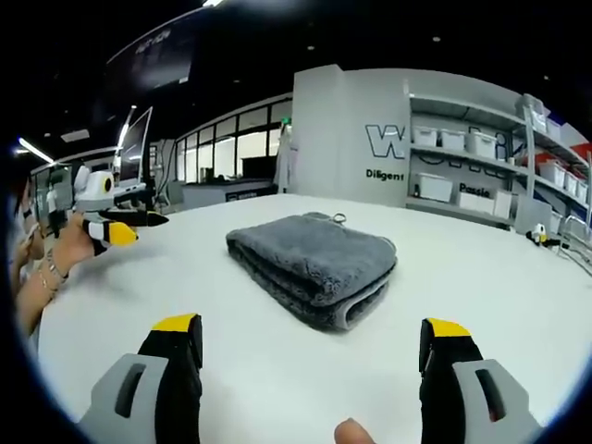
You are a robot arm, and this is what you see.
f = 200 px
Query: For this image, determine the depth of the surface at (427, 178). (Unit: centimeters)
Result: approx. 177.2 cm
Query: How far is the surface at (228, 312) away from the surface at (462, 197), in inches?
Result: approx. 89.8 in
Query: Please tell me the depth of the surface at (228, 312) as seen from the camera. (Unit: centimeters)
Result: approx. 18.4 cm
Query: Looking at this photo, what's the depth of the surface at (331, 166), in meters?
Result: approx. 2.648 m
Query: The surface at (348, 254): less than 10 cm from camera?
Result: nope
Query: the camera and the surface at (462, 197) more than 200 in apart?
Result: nope
